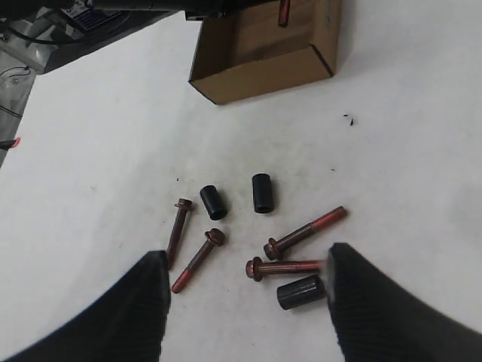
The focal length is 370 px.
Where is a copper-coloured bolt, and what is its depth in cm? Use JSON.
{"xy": [257, 269], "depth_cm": 30.5}
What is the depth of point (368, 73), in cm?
33.6
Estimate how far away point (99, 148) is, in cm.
53.5
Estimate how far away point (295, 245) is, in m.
0.306
